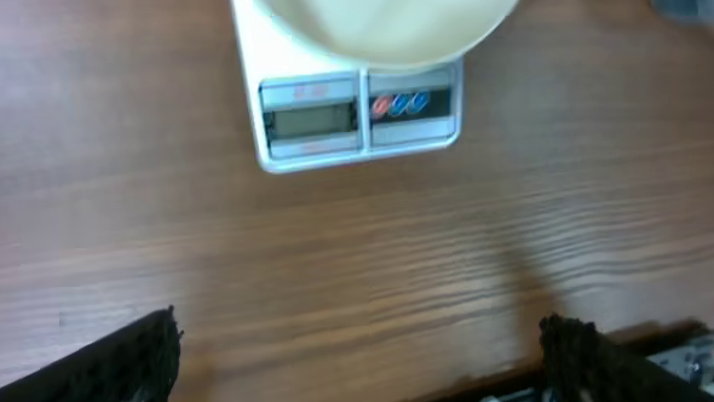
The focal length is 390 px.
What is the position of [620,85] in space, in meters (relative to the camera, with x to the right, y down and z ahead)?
(0.238, -0.105, 0.343)

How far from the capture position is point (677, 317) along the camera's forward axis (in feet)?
1.47

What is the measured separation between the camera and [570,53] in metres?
0.32

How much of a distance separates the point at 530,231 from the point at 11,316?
16.46 inches

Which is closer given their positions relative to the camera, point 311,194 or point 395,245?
point 311,194

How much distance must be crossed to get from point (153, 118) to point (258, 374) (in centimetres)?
22.5

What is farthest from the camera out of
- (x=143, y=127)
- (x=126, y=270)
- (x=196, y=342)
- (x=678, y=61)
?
(x=678, y=61)

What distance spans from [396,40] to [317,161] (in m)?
0.10

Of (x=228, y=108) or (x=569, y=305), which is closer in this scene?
(x=228, y=108)

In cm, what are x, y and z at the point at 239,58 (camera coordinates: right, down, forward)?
(-8.0, -9.7, 26.8)

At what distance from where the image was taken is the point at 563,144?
0.35 m

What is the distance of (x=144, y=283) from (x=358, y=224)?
16.7 centimetres

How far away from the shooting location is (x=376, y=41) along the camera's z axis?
9.07 inches

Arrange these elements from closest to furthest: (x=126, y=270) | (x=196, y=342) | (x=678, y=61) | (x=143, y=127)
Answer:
(x=143, y=127) < (x=126, y=270) < (x=196, y=342) < (x=678, y=61)

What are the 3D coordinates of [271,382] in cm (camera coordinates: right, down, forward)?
(-7.4, 15.8, 34.7)

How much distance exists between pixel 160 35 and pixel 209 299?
7.61 inches

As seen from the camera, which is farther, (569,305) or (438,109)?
(569,305)

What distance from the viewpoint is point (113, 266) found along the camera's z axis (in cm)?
28.8

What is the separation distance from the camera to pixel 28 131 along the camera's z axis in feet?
0.83

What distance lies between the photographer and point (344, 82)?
0.27 m

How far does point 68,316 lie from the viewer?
11.46 inches

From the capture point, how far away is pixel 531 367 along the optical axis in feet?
1.36

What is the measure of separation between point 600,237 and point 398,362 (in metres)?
0.24
